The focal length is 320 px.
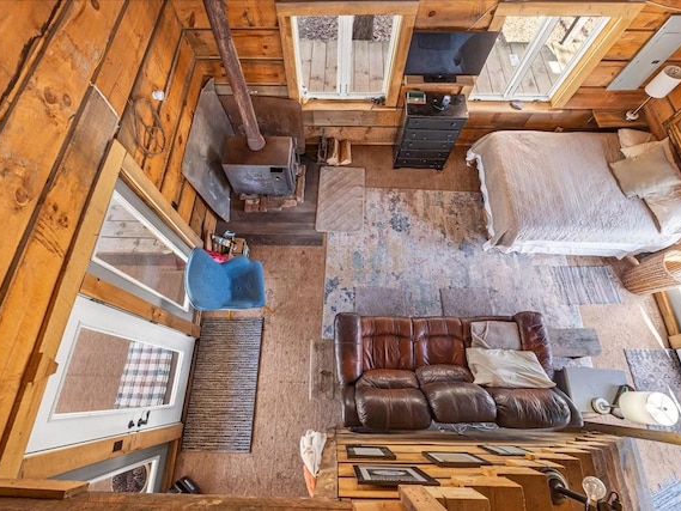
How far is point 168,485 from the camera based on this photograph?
2.53 m

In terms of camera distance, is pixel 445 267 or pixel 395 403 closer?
pixel 395 403

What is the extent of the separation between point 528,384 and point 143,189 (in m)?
3.16

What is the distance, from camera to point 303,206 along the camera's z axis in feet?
11.8

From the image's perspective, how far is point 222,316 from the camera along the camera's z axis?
10.3 ft

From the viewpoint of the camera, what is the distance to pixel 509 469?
4.26ft

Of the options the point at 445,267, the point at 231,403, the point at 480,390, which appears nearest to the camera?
the point at 480,390

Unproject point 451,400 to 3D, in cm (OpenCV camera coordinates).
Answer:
(78, 102, 225)

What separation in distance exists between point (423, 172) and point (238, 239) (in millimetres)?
2318

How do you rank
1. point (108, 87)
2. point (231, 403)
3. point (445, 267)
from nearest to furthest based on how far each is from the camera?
point (108, 87) → point (231, 403) → point (445, 267)

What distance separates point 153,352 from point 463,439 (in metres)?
2.30

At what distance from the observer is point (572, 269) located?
341cm

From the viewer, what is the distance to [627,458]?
1875 millimetres

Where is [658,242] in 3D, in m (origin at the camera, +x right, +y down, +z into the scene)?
(2.93, -0.12, 2.98)

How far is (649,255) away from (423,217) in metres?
2.27

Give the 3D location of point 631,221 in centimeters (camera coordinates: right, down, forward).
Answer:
(264, -31, 293)

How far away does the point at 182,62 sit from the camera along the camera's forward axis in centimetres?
269

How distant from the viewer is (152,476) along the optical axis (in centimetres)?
238

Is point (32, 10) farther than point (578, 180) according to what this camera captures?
No

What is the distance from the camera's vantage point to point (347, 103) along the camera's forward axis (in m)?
3.34

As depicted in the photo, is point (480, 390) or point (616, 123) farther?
point (616, 123)

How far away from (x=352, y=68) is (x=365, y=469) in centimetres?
355

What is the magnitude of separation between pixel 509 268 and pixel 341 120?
8.01 feet
